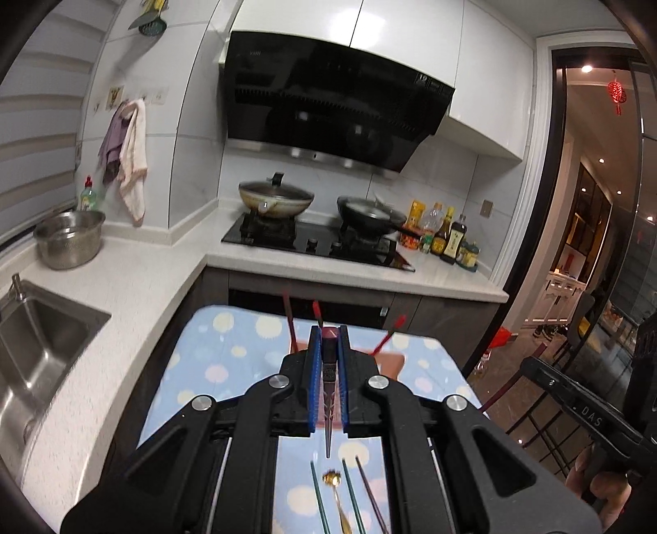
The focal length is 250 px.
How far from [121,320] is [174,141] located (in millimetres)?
528

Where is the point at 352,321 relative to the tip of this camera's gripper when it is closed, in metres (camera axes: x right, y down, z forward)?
(0.090, 0.171, 0.812)

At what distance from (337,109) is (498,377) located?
223.5cm

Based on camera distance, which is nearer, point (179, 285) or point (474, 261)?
point (179, 285)

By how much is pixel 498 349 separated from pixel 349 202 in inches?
84.98

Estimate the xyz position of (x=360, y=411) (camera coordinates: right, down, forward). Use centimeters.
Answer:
(1.0, 4.4, 6.7)

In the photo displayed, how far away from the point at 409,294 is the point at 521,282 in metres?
0.708

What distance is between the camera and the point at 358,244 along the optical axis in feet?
3.569

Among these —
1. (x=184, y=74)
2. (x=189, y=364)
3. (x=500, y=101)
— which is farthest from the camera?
(x=500, y=101)

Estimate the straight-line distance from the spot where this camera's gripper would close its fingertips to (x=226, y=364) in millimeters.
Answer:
405

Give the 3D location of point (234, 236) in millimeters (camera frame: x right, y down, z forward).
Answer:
(-350, -113, 890)

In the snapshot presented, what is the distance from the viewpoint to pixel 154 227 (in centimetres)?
67.9

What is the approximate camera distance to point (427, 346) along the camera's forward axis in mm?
648

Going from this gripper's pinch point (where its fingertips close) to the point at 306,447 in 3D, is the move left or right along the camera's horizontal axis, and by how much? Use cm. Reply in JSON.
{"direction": "left", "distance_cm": 3.6}

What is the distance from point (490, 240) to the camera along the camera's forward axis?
1174 mm

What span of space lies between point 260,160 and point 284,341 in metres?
0.977

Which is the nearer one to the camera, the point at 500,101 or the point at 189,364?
the point at 189,364

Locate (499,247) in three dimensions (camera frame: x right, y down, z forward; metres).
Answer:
(0.890, -0.098, 1.102)

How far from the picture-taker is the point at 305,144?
43.35 inches

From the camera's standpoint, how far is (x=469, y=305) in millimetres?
1001

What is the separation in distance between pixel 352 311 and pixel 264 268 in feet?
1.179

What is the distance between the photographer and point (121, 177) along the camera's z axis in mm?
544

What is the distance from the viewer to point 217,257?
74.4cm

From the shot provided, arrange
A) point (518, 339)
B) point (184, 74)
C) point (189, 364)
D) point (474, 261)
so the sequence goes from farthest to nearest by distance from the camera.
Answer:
point (518, 339), point (474, 261), point (184, 74), point (189, 364)

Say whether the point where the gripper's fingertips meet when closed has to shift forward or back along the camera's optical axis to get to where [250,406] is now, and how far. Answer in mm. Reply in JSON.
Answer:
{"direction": "back", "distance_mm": 67}

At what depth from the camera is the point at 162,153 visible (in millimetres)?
589

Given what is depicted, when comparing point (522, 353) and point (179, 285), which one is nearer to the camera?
point (179, 285)
